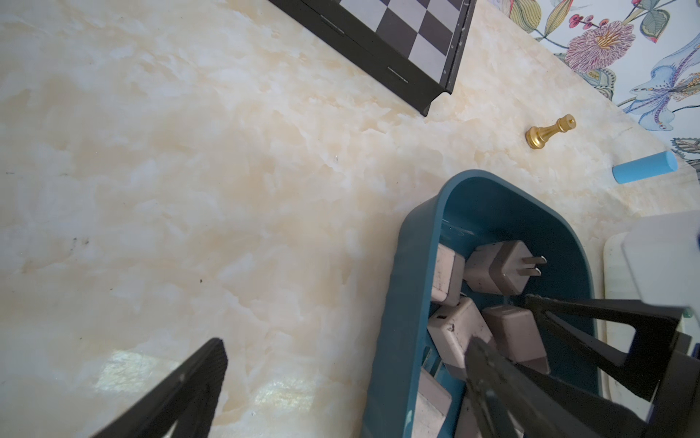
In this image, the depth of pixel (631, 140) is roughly 45.1 cm.
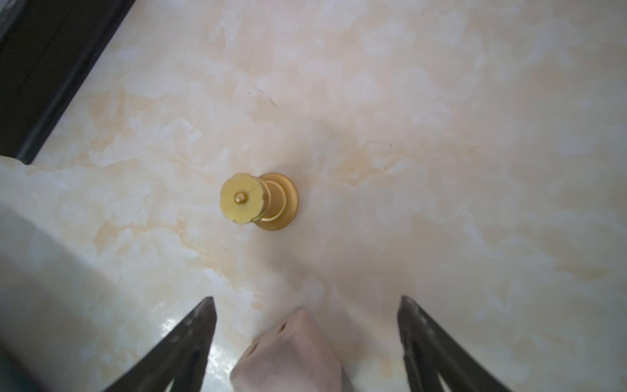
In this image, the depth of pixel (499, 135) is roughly 11.7 cm.
